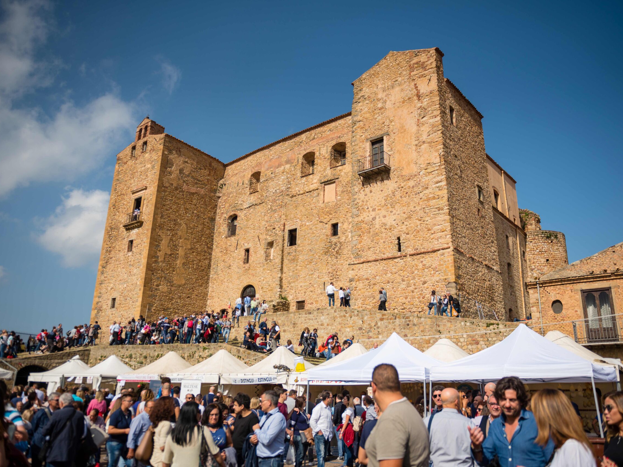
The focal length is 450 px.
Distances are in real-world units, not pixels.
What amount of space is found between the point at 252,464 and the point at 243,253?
21.9 meters

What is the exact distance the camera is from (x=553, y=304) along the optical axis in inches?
681

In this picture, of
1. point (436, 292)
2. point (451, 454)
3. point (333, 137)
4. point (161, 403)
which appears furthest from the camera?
point (333, 137)

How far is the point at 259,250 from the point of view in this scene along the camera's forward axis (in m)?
25.9

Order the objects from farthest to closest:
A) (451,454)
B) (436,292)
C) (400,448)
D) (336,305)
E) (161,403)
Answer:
(336,305)
(436,292)
(161,403)
(451,454)
(400,448)

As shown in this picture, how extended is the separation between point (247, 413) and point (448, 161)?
15446 mm

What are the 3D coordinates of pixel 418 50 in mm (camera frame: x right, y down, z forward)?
(4781, -8186, 20132)

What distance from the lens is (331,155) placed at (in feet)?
78.8

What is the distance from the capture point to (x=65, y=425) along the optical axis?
4976 millimetres

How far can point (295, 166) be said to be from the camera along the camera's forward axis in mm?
25850

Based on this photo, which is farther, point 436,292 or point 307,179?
point 307,179

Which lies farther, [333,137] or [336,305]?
[333,137]

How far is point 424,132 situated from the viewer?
19085mm

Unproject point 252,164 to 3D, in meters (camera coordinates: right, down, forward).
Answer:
(-3.65, -4.31, 28.40)

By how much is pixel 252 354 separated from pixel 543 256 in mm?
17910

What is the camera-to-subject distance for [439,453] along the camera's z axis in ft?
11.2

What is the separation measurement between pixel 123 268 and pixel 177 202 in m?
4.85

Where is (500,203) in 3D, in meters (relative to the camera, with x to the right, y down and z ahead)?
(10.27, -1.63, 24.22)

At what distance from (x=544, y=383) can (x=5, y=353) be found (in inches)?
836

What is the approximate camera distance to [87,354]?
22000 mm

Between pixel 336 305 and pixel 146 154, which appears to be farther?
pixel 146 154

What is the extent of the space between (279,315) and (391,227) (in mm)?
5979

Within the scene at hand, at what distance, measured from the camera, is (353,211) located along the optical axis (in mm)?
20732
